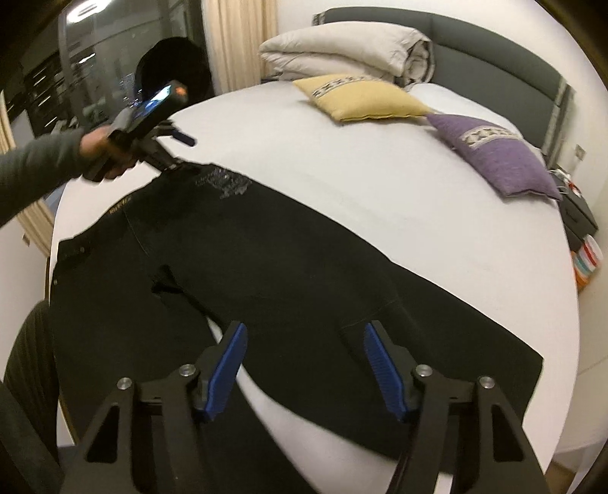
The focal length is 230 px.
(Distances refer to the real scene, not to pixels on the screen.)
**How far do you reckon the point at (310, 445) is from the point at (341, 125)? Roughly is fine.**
72 centimetres

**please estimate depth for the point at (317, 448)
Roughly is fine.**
16 centimetres

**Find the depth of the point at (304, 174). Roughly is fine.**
42 centimetres

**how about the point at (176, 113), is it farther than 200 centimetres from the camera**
no

